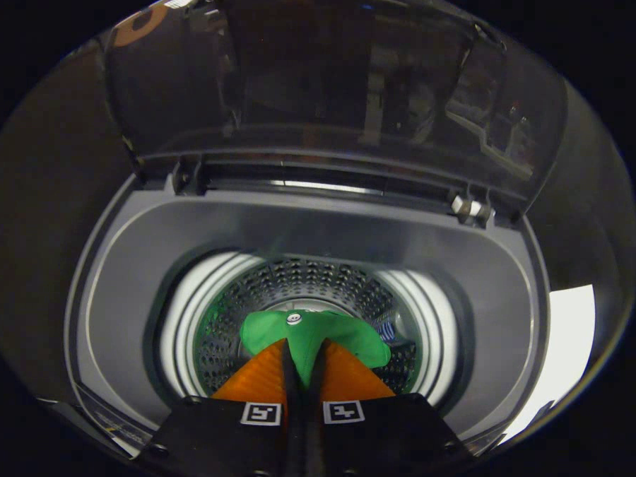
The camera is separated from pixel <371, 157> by 14.7cm.
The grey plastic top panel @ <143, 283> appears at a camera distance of 15.2cm.
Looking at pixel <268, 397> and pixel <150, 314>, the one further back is pixel <150, 314>.
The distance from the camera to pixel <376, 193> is 16.4cm.
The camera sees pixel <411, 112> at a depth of 11.6cm.
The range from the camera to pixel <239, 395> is 7.1cm.
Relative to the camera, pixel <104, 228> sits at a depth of 12.8cm.
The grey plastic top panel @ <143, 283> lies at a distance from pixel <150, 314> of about 3.4cm.
